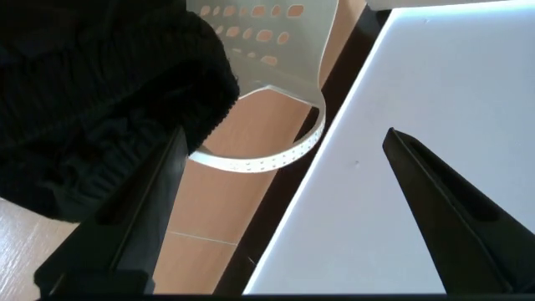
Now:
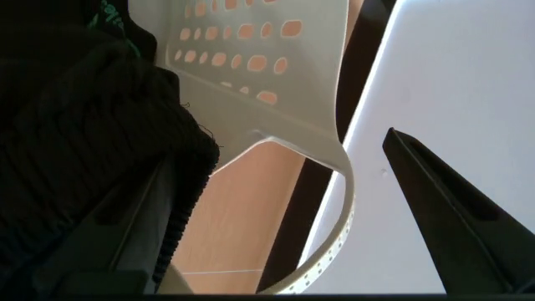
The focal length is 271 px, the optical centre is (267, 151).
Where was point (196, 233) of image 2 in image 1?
[182, 195]
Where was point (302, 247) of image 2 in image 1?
[276, 226]
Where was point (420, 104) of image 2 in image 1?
[395, 108]
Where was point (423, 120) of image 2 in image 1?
[396, 122]
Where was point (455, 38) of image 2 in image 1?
[431, 56]
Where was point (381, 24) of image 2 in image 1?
[372, 37]
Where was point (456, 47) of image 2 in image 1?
[432, 63]
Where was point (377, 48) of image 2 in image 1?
[366, 57]
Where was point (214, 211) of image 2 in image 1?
[201, 178]
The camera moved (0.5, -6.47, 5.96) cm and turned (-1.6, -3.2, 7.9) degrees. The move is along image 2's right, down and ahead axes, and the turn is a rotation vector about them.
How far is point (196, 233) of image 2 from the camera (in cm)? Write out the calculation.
Match in image 1: (182, 195)
Lens distortion: small
With the camera's turn undone = (182, 195) rotated by (1.6, 3.2, -7.9) degrees = (205, 197)
Shift in y = 197 - 233 = -36 px
Pixels from centre = 197 - 151 = 46 px
Depth = (focal length × move down - pixels from centre × move ahead) / shift = (271 × (-6.47) - 46 × 5.96) / (-36) = (-1753.37 - 274.16) / (-36) = -2027.53 / (-36) = 56.3 cm
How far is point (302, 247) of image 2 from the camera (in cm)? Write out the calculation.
Match in image 1: (276, 226)
Lens distortion: small
With the camera's turn undone = (276, 226) rotated by (1.6, 3.2, -7.9) degrees = (301, 215)
Shift in y = 215 - 247 = -32 px
Pixels from centre = 215 - 151 = 64 px
Depth = (focal length × move down - pixels from centre × move ahead) / shift = (271 × (-6.47) - 64 × 5.96) / (-32) = (-1753.37 - 381.44) / (-32) = -2134.81 / (-32) = 66.7 cm
